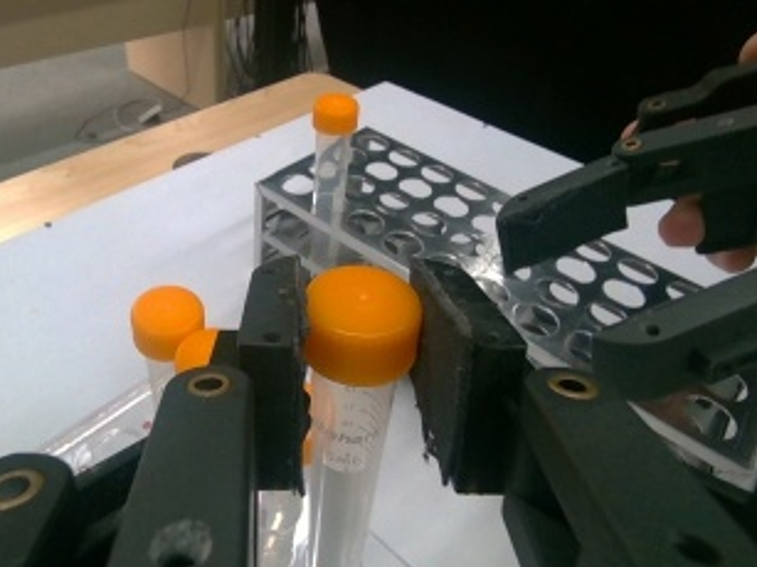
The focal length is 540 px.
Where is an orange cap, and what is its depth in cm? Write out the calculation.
Pixel: (168, 306)
Edges: (136, 346), (190, 292)
Size in pixels = sqrt((190 - 136)^2 + (346 - 292)^2) = 76 px
Real size ≈ 2.2 cm
Distance = focal length * real size / size in pixels = 540 * 2.2 / 76 = 15.6 cm
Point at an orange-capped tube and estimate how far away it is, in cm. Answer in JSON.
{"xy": [363, 304], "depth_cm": 8.9}
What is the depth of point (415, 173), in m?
0.31
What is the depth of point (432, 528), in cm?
23.6
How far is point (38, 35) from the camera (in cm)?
139.0
